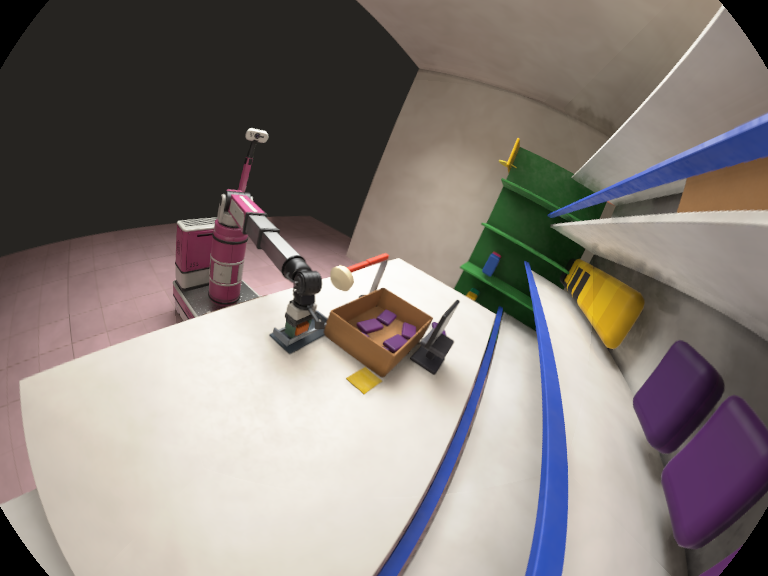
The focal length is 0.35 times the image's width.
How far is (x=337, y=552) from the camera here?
337 millimetres

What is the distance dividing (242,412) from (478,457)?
2.605 feet

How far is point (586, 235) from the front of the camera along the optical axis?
3.572ft

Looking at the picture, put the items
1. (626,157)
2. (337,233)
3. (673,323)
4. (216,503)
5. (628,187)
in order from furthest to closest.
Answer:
(337,233) → (626,157) → (673,323) → (628,187) → (216,503)

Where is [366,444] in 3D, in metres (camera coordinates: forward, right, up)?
(0.618, -0.046, -0.412)

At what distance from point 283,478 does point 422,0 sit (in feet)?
9.194

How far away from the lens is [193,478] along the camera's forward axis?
349 millimetres

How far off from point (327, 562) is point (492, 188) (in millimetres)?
3139

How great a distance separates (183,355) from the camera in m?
0.601

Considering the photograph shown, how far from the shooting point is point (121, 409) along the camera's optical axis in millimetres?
363

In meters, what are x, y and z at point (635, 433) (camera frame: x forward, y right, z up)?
(0.405, 0.673, -0.389)

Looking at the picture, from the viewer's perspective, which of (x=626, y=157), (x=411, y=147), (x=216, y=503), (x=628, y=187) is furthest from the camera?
(x=411, y=147)

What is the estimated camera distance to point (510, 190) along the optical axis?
6.825 feet

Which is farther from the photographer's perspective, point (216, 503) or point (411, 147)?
point (411, 147)

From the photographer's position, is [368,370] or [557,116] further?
[557,116]

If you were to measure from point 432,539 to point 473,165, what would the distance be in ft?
10.310

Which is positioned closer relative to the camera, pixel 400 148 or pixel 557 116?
pixel 557 116

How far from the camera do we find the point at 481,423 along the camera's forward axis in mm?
952

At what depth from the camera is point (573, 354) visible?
28.34 inches

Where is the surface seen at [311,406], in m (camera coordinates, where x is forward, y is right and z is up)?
(0.664, -0.199, -0.325)

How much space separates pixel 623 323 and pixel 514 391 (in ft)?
2.267

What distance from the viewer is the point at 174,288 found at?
146.7cm

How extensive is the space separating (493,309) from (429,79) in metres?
2.890
